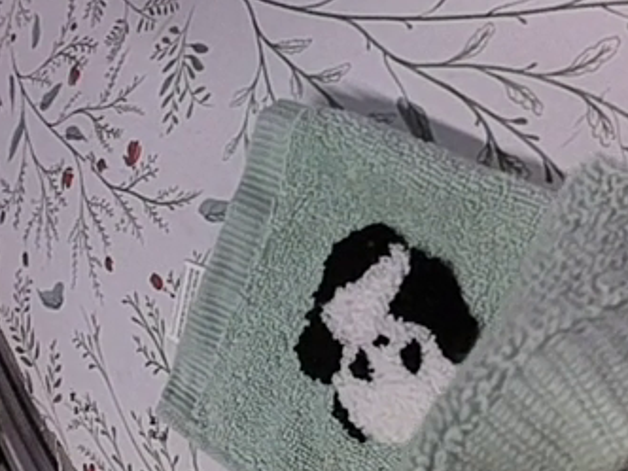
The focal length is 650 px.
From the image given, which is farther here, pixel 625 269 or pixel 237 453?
pixel 237 453

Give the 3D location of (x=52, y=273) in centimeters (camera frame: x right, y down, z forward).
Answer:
(-13.4, 2.0, 31.1)

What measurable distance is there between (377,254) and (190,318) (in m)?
0.07

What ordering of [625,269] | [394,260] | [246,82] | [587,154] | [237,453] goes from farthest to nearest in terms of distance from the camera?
[246,82] > [237,453] > [394,260] > [587,154] > [625,269]

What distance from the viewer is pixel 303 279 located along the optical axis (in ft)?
0.65

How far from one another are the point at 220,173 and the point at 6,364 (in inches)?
7.75

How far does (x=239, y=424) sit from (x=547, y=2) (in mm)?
163

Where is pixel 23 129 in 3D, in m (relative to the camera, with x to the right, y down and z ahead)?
(-0.173, -0.060, 0.353)

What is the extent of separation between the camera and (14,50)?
381 millimetres

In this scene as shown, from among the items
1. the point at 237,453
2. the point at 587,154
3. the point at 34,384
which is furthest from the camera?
the point at 34,384

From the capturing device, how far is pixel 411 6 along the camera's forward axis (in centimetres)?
19.5

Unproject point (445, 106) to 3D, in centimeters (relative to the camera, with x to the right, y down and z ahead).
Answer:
(3.8, -3.8, 18.4)

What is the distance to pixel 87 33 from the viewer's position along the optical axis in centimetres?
32.0

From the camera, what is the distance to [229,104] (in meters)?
0.24

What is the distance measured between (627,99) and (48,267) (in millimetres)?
277

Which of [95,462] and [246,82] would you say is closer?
[246,82]

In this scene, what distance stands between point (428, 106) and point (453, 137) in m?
0.01

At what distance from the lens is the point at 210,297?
0.699ft

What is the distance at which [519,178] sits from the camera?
0.514 feet

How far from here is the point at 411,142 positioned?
0.17 meters

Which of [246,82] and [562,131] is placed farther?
[246,82]

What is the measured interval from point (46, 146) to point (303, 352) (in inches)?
8.40

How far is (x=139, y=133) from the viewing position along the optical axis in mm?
275
